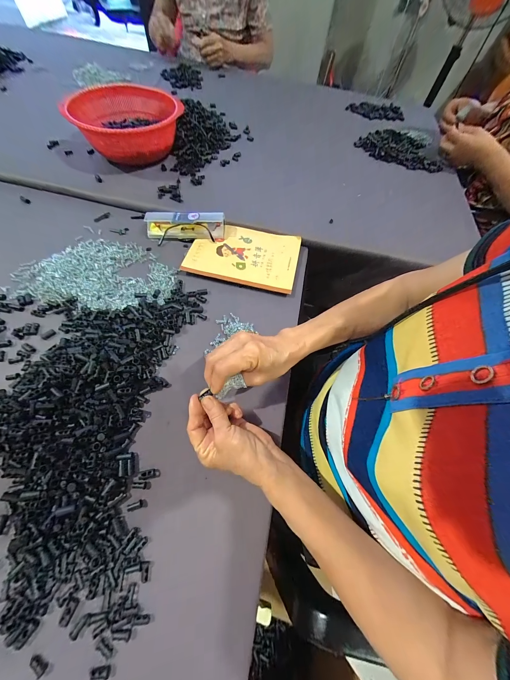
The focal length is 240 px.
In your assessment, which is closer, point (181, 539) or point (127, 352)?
point (181, 539)

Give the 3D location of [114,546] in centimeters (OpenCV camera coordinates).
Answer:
(-15.2, 22.4, 25.5)

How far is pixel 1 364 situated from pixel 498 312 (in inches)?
22.84

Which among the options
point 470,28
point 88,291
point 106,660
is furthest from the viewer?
point 470,28

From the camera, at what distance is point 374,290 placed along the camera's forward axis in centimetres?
35.4

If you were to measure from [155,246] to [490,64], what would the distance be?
2.64 meters

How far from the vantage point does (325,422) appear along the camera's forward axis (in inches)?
12.69

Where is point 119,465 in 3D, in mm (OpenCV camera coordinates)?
(-165, 153, 286)

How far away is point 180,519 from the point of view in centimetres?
27.2

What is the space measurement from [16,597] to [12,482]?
0.354 feet

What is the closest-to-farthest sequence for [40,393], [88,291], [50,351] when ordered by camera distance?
1. [40,393]
2. [50,351]
3. [88,291]

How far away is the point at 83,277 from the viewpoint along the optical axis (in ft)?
1.36

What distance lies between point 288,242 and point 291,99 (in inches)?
24.86

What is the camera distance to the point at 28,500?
0.858 feet

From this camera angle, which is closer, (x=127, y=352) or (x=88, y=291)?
(x=127, y=352)

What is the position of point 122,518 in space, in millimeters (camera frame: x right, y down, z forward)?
(-151, 203, 268)

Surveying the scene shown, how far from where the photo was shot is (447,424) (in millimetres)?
169

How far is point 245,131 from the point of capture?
0.69 meters

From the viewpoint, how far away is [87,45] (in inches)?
35.62

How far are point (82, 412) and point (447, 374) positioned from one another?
1.317 feet

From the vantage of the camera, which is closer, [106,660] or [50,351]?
[106,660]

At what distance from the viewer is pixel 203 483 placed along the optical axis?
0.29 m

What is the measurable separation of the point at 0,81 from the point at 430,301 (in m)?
1.29
